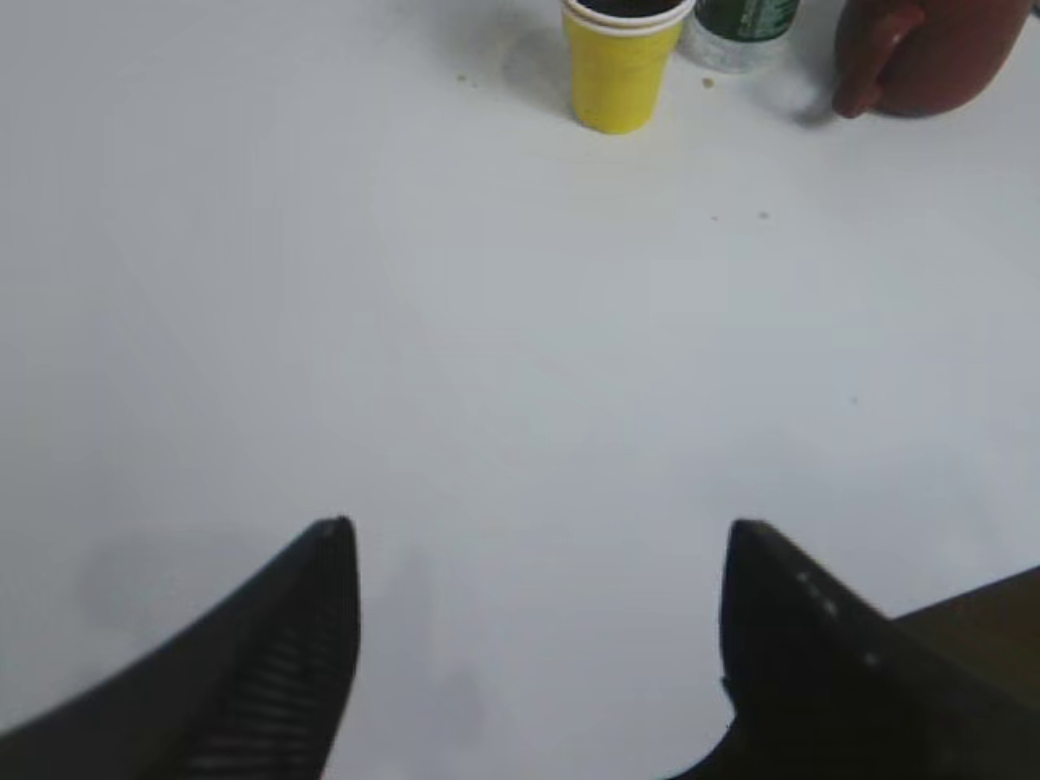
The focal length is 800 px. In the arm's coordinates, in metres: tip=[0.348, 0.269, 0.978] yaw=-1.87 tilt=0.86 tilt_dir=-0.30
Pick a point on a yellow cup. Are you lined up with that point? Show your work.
Yellow cup: at (619, 57)
Spot straight below the gripper: (525, 720)
Gap right in the picture ≈ 0.046 m
Gap up in the picture ≈ 0.298 m
Picture right, in the arm's axes = (cos(yaw), sin(yaw)) = (cos(-1.87), sin(-1.87)) = (-0.295, -0.956)
Picture up, in the arm's axes = (-sin(yaw), cos(yaw)) = (0.956, -0.295)
Move = gap right × picture right + gap up × picture up = 0.046 × (-0.295, -0.956) + 0.298 × (0.956, -0.295) = (0.271, -0.132) m
Target = tip + move = (0.348, 0.269) + (0.271, -0.132) = (0.619, 0.137) m
Length of the move = √(0.271² + (-0.132)²) = 0.301 m
Lined up (within 0.02 m)? 0.301 ≥ 0.02, so no
